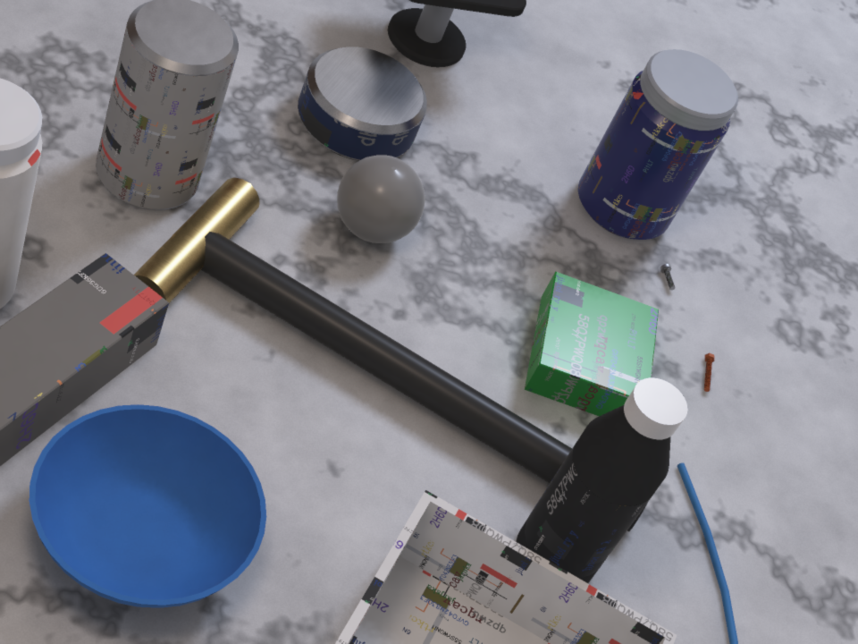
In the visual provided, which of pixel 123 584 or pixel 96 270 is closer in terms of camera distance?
pixel 123 584

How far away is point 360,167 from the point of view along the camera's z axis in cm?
102.6

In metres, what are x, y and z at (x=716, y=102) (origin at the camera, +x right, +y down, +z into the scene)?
(0.189, -0.144, 1.062)

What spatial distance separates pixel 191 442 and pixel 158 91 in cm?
20.8

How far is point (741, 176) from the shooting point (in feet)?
4.018

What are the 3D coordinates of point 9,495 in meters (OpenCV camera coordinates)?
(-0.221, 0.091, 0.851)

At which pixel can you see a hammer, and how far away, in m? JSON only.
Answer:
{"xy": [338, 327], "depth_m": 0.968}

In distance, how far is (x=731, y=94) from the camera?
1.073 meters

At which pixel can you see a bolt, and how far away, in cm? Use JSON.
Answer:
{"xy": [708, 371], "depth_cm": 107.0}

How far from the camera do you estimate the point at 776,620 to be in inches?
37.74

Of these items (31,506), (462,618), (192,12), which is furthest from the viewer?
(192,12)

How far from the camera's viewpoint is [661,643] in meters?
0.852

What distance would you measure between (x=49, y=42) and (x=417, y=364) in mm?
346

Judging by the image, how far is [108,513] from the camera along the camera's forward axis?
2.815 ft

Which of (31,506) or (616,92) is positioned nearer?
(31,506)

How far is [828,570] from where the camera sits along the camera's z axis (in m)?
0.997

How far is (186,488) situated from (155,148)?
8.50 inches

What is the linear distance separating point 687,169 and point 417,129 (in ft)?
0.607

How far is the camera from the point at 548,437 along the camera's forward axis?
3.151 ft
